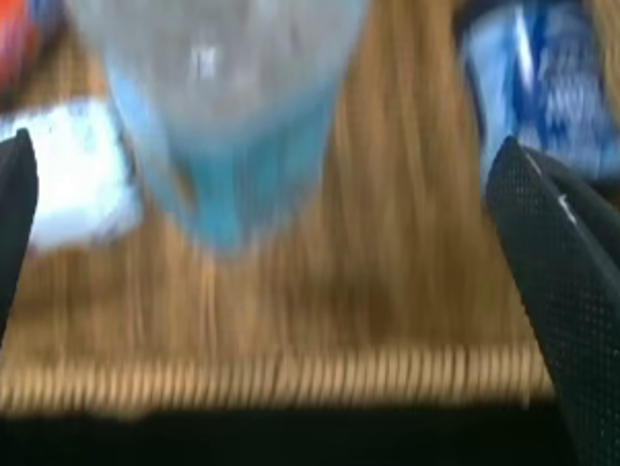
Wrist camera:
> Tell me the distance between the point at <54, 398> and the point at <355, 405>.
(A) 0.062 meters (B) 0.034 meters (C) 0.114 meters (D) 0.210 meters
C
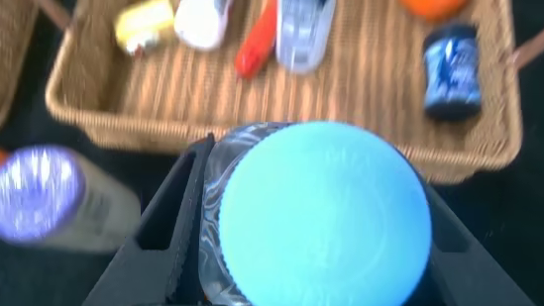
> Tell me the distance between the point at <501, 49> and the point at <170, 46>.
(A) 0.578 meters (B) 0.328 meters
B
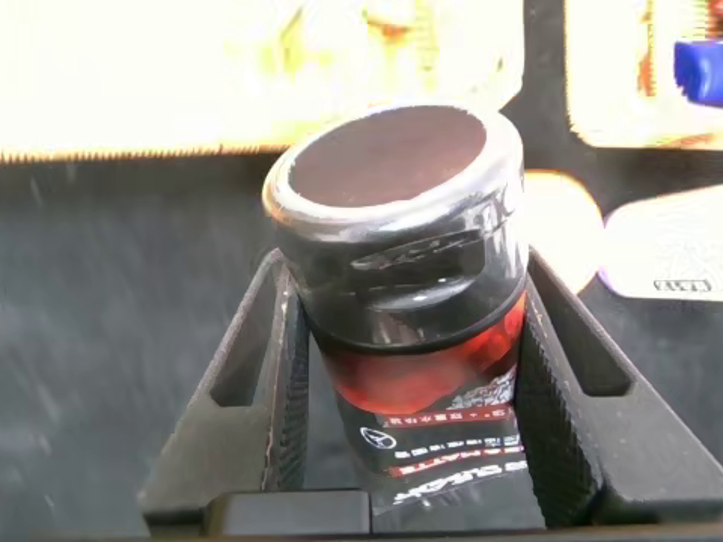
> Tell me the distance between the point at <666, 166> and the point at <616, 181>.
(A) 0.052 meters (B) 0.028 meters
A
